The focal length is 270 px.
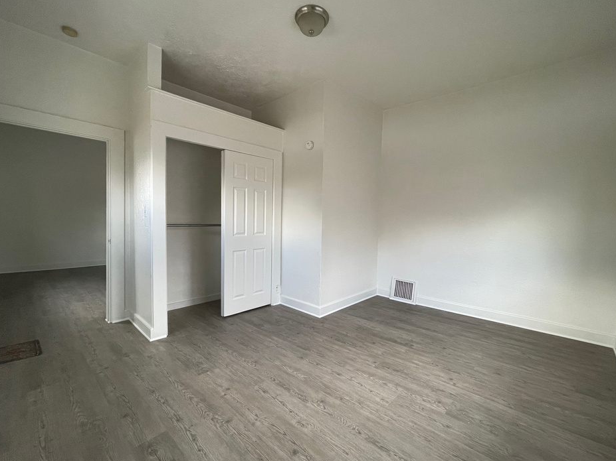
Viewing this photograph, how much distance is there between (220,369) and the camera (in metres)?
2.30

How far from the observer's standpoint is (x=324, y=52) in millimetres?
2842

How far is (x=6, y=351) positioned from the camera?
2543mm

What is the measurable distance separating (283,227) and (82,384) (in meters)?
2.61

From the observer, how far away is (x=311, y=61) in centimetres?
302

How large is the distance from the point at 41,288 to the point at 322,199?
5044 millimetres

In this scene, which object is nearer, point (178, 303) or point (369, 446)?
point (369, 446)

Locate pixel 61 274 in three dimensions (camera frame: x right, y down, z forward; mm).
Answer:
(-5246, 934, 5936)

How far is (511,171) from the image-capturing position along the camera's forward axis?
3197 millimetres

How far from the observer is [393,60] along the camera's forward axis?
294 centimetres

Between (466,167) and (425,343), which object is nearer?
(425,343)

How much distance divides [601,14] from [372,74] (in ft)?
6.44

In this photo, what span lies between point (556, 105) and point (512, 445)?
333 cm

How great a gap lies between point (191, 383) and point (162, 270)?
120 cm

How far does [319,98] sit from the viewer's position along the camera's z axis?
11.4ft

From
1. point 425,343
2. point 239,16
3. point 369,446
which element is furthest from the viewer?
point 425,343

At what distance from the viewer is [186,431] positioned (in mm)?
1650

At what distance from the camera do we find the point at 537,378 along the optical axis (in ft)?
7.15

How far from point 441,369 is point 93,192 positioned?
8365mm

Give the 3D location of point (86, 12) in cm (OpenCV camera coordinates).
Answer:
(-190, -187, 239)

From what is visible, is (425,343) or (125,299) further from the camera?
(125,299)

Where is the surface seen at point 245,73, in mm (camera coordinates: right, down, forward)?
(-754, -1914, 3339)

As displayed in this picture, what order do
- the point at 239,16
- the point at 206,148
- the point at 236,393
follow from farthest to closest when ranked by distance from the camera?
1. the point at 206,148
2. the point at 239,16
3. the point at 236,393
